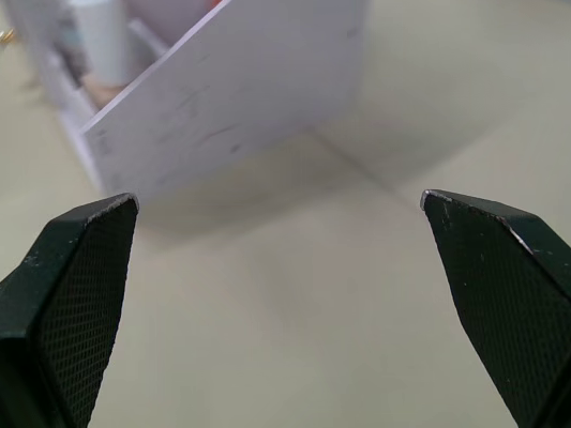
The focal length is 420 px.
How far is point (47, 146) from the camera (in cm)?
27.6
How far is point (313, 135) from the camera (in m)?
0.28
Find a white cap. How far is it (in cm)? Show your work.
Location: (98, 5)
Edge pixels: (82, 41), (129, 29)
Apparent size = sqrt((129 - 82)^2 + (41 - 29)^2) = 49 px
Actual size ≈ 2.3 cm
Depth = focal length * actual size / apparent size = 420 * 2.3 / 49 = 19.7 cm
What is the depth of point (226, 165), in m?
0.26
